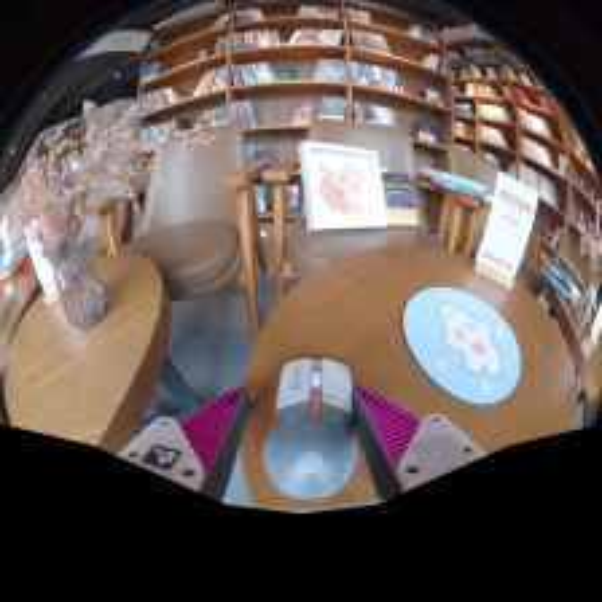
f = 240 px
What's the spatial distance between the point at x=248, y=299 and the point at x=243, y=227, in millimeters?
Around 253 millimeters, point to point.
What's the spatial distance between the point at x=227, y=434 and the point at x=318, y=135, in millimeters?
Around 966 millimeters, point to point.
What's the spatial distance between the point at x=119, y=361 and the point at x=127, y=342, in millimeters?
Around 31 millimeters, point to point.
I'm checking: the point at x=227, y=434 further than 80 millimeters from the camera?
yes
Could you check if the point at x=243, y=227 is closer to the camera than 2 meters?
yes
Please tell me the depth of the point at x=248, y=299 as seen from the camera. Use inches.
31.1 inches, roughly.
